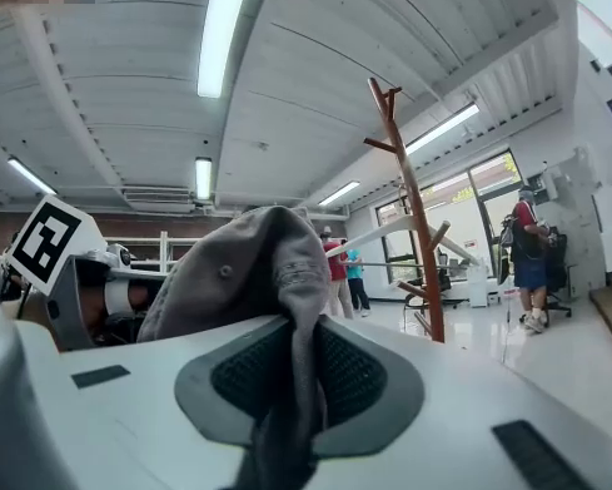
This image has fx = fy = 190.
> From where this photo was taken, how far away is the coat rack? Write "absent" for anything that's not in the picture.
about 41 centimetres
> What is the distance between the camera and the point at (189, 124)?
about 170 centimetres
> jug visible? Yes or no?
no
